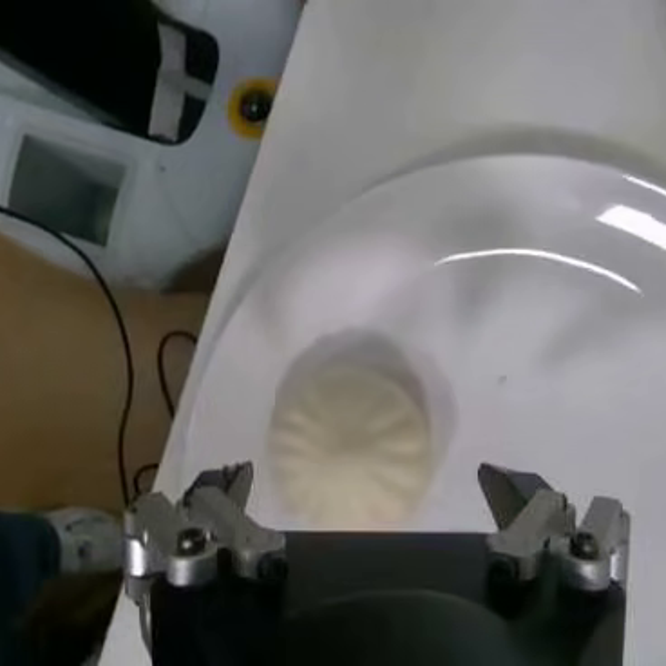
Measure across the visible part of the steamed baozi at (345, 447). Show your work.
Real size ≈ 7.3 cm
Endpoints: (268, 447), (429, 447)
Size in the image = 429 - 268 = 161 px
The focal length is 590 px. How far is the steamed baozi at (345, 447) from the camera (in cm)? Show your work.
Depth = focal length · real size / size in the image = 590 · 7.3 / 161 = 26.8 cm
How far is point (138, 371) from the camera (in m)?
1.10
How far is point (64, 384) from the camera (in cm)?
111.9
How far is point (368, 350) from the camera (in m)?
0.30
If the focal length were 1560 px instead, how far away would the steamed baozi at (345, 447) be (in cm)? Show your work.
Depth = focal length · real size / size in the image = 1560 · 7.3 / 161 = 70.7 cm
